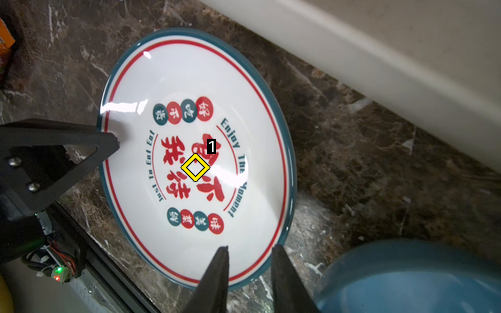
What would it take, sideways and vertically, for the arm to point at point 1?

Left by 4.8 cm, up by 0.7 cm

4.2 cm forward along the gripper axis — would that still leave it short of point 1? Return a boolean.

True

